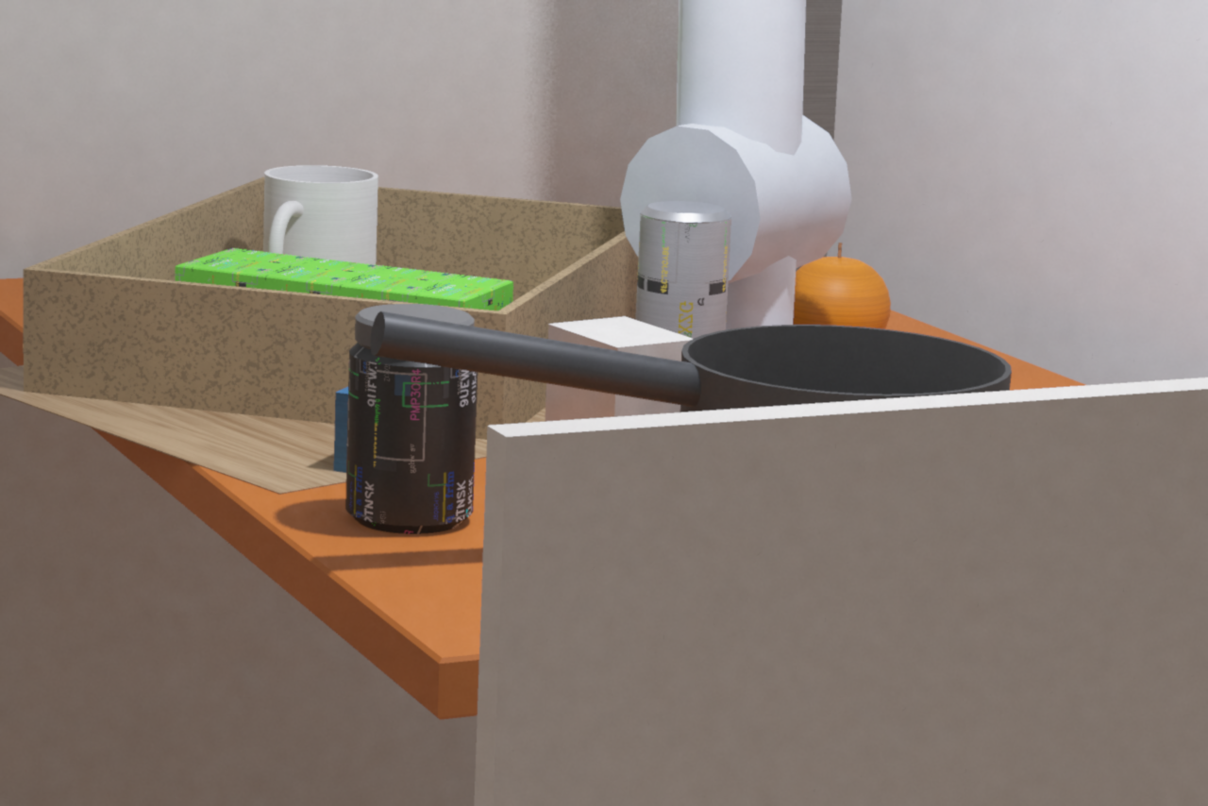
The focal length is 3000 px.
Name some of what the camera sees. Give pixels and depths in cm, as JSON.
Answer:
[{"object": "jar", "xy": [409, 434], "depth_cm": 151.9}]

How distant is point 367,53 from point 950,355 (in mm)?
802

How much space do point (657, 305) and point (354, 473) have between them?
27.2 cm

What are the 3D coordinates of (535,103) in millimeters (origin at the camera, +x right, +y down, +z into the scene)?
(-53, -234, 2345)

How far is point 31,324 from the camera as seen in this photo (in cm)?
179.5

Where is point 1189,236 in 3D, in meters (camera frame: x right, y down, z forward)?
(0.391, -0.111, 2.003)

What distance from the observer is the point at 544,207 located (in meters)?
2.112

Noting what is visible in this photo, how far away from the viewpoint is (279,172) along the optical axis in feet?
6.712

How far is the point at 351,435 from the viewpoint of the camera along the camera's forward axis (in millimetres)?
1539

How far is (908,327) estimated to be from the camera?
211.5 cm

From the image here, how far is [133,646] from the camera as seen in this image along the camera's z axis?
230.3 cm

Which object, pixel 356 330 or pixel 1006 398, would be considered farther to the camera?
pixel 356 330

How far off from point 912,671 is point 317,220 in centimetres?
77.1

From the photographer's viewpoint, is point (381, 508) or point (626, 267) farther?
point (626, 267)

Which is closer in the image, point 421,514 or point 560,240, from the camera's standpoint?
point 421,514

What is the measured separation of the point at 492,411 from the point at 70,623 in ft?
2.169

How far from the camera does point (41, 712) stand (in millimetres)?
2283

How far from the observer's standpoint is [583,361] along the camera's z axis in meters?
1.490
